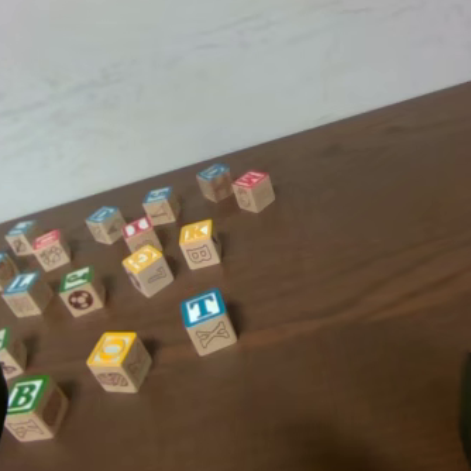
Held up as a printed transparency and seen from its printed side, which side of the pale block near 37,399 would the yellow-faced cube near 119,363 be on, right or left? right
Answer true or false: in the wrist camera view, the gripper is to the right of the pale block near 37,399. true
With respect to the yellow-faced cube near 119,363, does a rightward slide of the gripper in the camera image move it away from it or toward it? away from it
